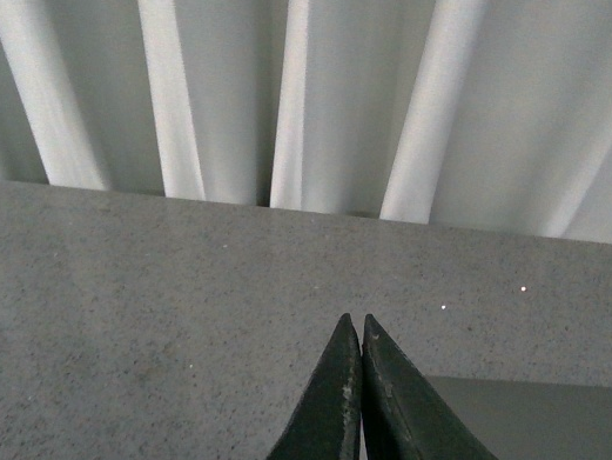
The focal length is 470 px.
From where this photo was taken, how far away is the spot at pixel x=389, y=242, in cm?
Approximately 51.1 centimetres.
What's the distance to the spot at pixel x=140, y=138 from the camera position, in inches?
Roughly 21.4 inches from the viewpoint.
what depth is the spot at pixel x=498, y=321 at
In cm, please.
42.5 centimetres, roughly.
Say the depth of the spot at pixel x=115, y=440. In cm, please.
I'd estimate 30.9 centimetres.
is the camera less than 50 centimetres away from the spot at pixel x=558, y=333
yes
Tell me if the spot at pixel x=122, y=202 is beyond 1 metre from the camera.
no
